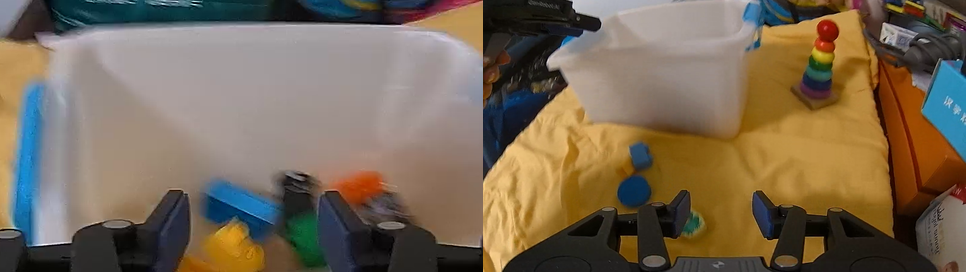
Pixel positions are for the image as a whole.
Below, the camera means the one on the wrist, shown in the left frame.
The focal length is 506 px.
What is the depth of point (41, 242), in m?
0.15
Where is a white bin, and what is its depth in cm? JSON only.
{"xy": [254, 56], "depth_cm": 29.6}
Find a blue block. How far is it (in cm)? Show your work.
Position in the image: (240, 204)
Edge pixels: (205, 195), (276, 225)
Apparent size = √((276 - 205)² + (225 - 195)²) = 77 px
True size ≈ 5.1 cm
Depth = focal length · true size / apparent size = 506 · 5.1 / 77 = 33.5 cm
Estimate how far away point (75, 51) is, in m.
0.25
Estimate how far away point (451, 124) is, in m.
0.32
